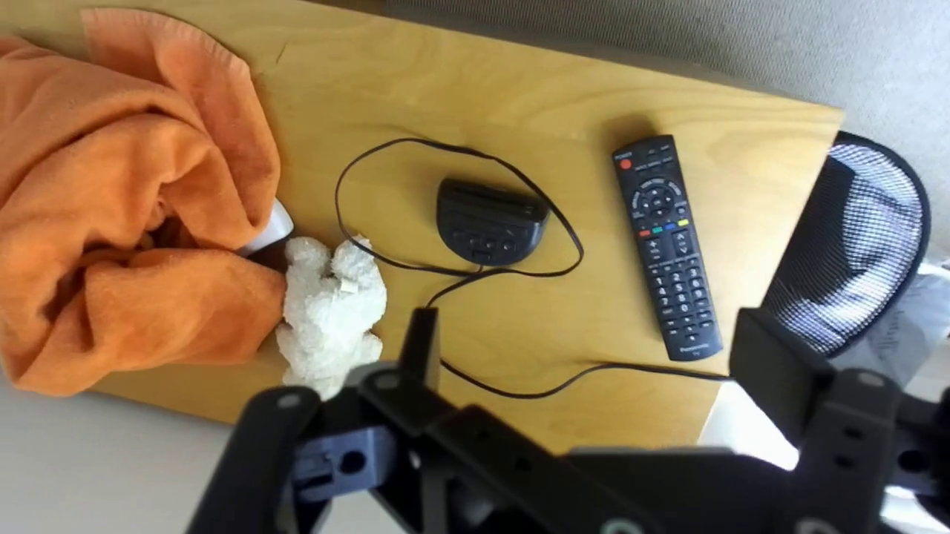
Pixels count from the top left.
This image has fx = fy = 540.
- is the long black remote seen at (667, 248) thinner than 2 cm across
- Nope
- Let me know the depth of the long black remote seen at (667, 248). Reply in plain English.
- 46.2 cm from the camera.
